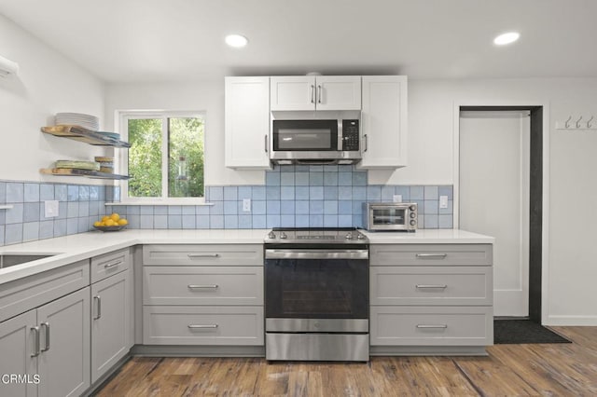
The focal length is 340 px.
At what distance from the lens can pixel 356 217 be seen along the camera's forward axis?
120 inches

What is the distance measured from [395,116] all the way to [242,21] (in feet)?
4.42

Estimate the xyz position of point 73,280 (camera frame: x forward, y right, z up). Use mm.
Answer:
(1752, -1173, -425)

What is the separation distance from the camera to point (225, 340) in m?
2.41

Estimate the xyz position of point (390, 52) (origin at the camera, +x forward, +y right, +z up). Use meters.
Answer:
(2.48, 0.68, 1.08)

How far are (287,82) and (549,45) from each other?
1893 millimetres

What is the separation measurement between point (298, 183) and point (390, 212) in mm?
860

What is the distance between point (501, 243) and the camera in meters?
3.17

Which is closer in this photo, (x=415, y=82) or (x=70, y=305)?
(x=70, y=305)

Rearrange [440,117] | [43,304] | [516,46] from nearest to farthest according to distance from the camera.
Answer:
[43,304] < [516,46] < [440,117]

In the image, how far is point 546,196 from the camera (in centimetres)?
301

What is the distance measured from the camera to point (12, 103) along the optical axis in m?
2.07

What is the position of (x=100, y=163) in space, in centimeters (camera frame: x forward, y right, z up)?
(277, -163, 29)

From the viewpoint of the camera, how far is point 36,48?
2.27m

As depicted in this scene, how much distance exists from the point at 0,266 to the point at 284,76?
2204mm

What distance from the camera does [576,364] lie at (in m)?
2.33

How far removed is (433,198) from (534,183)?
0.95 m

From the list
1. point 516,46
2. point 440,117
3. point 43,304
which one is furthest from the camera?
point 440,117

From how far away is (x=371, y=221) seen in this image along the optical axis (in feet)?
8.90

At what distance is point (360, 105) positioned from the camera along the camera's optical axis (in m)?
2.68

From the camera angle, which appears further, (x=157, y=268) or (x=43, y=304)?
(x=157, y=268)

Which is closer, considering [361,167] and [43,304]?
[43,304]

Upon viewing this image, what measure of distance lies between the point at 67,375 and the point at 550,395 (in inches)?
106
